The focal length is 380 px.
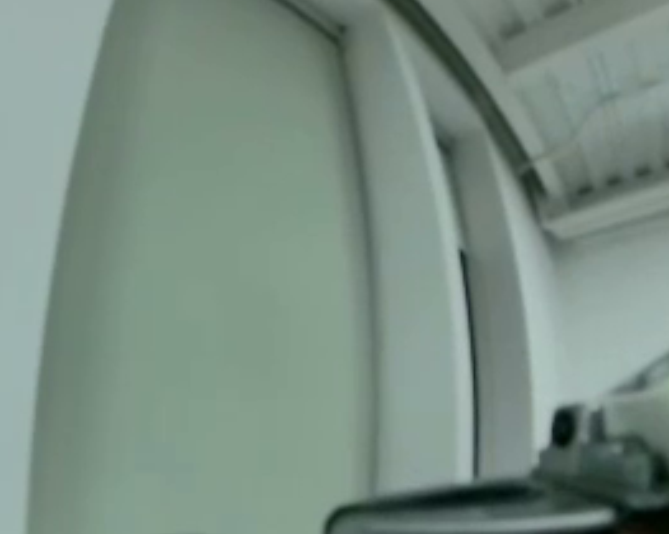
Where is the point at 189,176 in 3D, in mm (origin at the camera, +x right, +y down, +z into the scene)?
(-251, -173, 672)

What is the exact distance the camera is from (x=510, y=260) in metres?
1.72

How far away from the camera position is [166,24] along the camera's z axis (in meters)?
0.77

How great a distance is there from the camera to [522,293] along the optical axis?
5.442 ft

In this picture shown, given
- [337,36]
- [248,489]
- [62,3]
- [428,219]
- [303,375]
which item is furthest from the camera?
[337,36]

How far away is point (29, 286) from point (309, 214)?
0.69 meters

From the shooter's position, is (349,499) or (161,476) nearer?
(161,476)

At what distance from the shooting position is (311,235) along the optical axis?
35.41 inches

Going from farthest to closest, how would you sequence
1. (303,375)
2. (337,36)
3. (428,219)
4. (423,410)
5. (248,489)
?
(337,36) → (428,219) → (423,410) → (303,375) → (248,489)

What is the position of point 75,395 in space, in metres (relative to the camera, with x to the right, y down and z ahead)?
(-0.329, 0.162, 0.398)

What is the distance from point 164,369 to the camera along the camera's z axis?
0.52 m

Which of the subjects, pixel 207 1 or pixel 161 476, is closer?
pixel 161 476

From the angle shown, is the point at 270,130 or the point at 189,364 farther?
the point at 270,130

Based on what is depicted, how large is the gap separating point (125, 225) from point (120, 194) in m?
0.06

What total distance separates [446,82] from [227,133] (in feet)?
4.24

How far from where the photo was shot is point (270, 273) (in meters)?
0.76

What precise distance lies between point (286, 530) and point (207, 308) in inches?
17.21

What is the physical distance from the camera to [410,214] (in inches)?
41.78

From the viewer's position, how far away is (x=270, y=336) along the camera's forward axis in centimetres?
70.7

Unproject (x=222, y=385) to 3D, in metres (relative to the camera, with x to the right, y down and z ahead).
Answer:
(-0.175, 0.193, 0.590)

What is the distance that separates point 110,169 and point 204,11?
603 millimetres

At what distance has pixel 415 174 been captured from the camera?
1089 millimetres

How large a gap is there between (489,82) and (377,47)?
2.601ft
